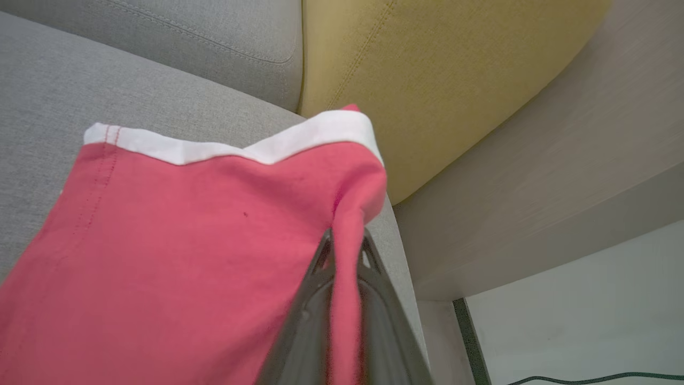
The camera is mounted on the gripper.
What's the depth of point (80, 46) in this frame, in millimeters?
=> Around 214 millimeters.
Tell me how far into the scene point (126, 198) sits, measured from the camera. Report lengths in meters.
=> Estimated at 0.157 meters.
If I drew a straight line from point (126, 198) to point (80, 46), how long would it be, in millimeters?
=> Looks like 175 millimeters.
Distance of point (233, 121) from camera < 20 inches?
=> Yes
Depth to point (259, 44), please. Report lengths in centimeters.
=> Maybe 40.1 centimeters.
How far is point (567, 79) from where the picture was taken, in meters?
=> The camera is 0.381 meters from point (567, 79).
